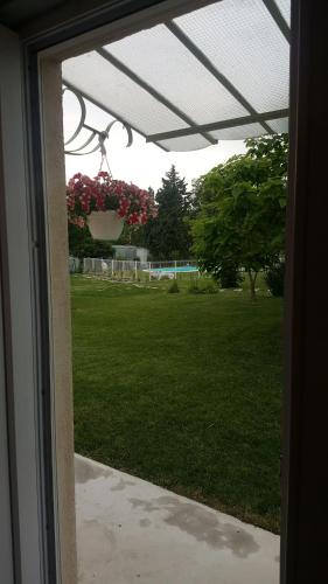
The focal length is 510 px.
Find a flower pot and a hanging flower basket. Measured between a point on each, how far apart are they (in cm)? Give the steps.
Flower pot: at (105, 224), depth ≈ 352.6 cm
Hanging flower basket: at (107, 204), depth ≈ 352.4 cm
Difference in the image plane ≈ 13.7 cm
Depth difference = 352.6 - 352.4 = 0.2 cm
Straight-line distance = √(difference in the image plane² + depth difference²) = √(13.7² + 0.2²) = 13.7 cm
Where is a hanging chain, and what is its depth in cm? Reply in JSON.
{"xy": [104, 153], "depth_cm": 343.3}
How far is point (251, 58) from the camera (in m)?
2.71
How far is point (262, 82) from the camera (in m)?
2.88
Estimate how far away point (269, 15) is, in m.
2.37
